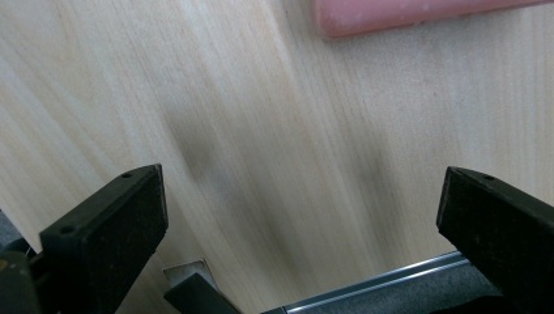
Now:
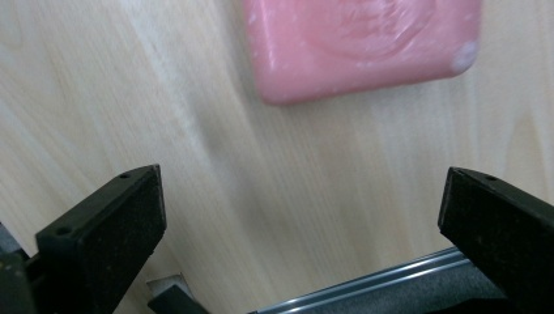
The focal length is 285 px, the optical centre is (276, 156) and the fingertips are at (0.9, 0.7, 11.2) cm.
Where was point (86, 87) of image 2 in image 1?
[94, 23]
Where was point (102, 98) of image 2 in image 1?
[113, 39]
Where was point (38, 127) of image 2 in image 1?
[35, 77]
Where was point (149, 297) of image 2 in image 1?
[166, 288]
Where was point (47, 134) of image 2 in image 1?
[46, 85]
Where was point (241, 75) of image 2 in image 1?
[286, 9]
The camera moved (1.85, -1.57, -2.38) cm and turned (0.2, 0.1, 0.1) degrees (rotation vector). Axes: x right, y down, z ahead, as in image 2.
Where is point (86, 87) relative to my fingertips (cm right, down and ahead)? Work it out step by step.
In image 1: (94, 23)
Lens distortion: small
With the camera's turn undone = (94, 23) rotated by (-0.2, -0.1, -0.1) degrees = (93, 24)
Shift in y = 24 - 87 = -63 px
Pixels from centre = 24 - 156 = -132 px
Depth = (focal length * move down - pixels from centre * move ahead) / shift = (285 * (-1.57) - (-132) * (-2.38)) / (-63) = (-447.45 - 314.16) / (-63) = -761.61 / (-63) = 12.1 cm
Right of the camera = (x - centre x) * depth / focal length = (86 - 276) * 12.1 / 285 = -8.1 cm
Down from the camera = (y - centre y) * depth / focal length = (87 - 156) * 12.1 / 285 = -2.9 cm
From the fingertips = (right, down, depth) - fingertips = (-8.1, -2.9, 12.1) - (0.9, 0.7, 11.2) = (-9.0, -3.6, 0.9) cm
Would closing now pinch that exact spot? no
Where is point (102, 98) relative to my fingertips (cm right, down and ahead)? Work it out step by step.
In image 1: (113, 39)
Lens distortion: small
With the camera's turn undone = (113, 39) rotated by (-0.2, -0.1, -0.1) degrees = (112, 40)
Shift in y = 40 - 98 = -58 px
Pixels from centre = 40 - 156 = -116 px
Depth = (focal length * move down - pixels from centre * move ahead) / shift = (285 * (-1.57) - (-116) * (-2.38)) / (-58) = (-447.45 - 276.08) / (-58) = -723.53 / (-58) = 12.5 cm
Right of the camera = (x - centre x) * depth / focal length = (102 - 276) * 12.5 / 285 = -7.6 cm
Down from the camera = (y - centre y) * depth / focal length = (98 - 156) * 12.5 / 285 = -2.5 cm
From the fingertips = (right, down, depth) - fingertips = (-7.6, -2.5, 12.5) - (0.9, 0.7, 11.2) = (-8.5, -3.2, 1.3) cm
Would closing now pinch that exact spot? no
